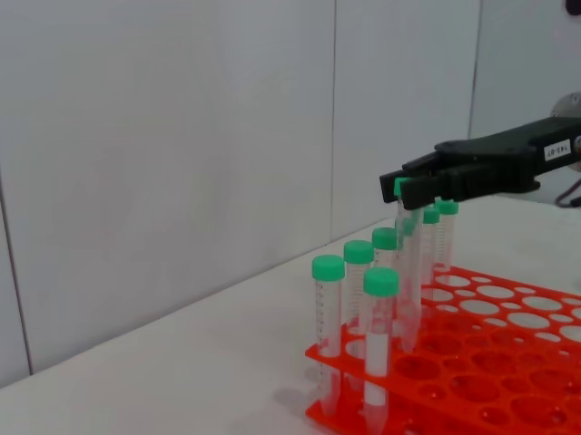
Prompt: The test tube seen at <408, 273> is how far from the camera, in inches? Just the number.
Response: 15.8

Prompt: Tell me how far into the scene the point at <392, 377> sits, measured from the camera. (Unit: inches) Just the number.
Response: 13.4

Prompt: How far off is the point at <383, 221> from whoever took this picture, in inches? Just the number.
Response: 31.4

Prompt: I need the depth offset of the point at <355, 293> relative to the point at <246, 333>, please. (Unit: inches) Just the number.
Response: -4.4

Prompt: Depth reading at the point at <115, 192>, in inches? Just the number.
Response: 18.5

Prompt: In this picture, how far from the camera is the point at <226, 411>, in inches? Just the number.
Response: 15.2

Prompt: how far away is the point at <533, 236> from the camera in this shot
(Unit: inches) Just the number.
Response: 29.1

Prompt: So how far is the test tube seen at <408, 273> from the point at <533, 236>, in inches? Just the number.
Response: 16.3

